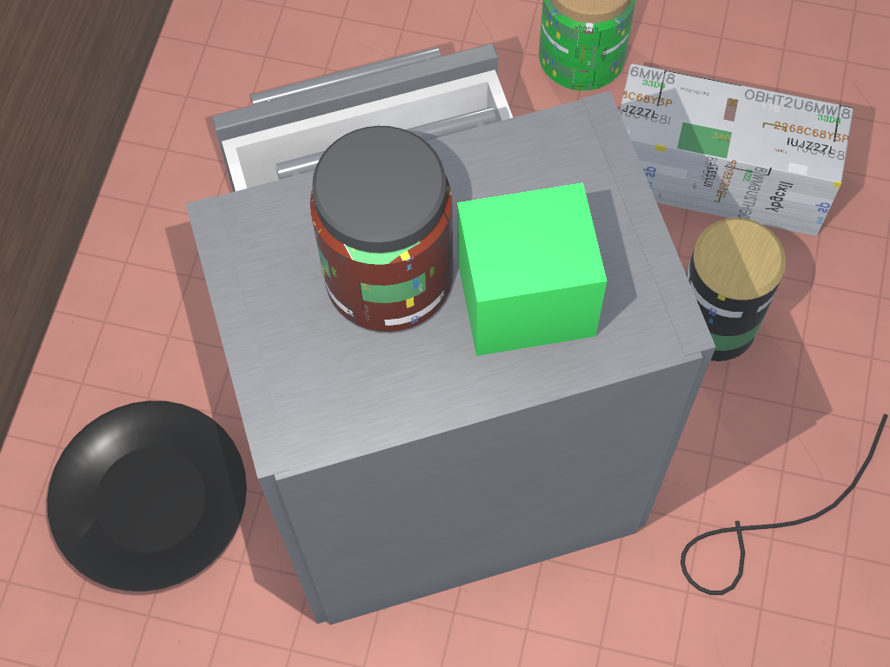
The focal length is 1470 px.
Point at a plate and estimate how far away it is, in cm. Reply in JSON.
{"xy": [147, 496], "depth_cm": 110.9}
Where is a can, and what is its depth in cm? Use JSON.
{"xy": [735, 280], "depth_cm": 104.5}
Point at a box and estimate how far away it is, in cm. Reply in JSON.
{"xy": [736, 148], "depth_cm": 112.9}
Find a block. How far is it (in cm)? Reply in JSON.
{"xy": [530, 268], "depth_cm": 73.5}
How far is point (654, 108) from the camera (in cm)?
114.4
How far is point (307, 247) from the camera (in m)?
0.819
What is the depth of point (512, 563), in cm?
106.8
